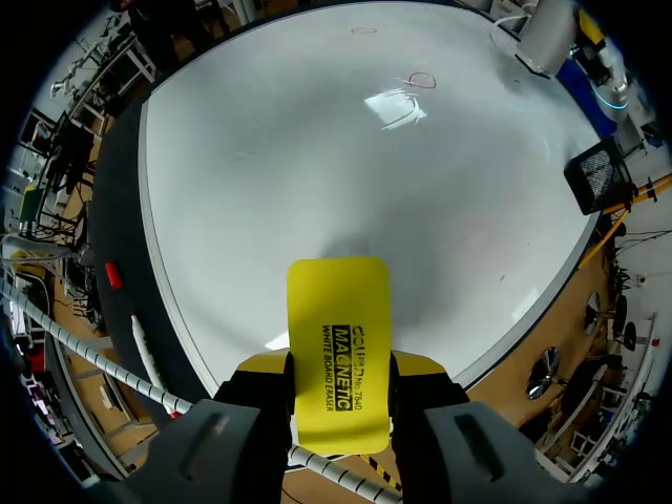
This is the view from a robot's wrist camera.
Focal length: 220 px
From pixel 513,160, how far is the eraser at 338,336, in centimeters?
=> 24.4 cm
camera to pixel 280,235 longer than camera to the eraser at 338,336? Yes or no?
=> yes
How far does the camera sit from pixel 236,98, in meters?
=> 0.183 m
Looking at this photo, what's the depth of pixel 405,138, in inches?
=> 6.7 in
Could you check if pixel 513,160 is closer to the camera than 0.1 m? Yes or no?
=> no
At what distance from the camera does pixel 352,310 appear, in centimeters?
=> 9.4 cm
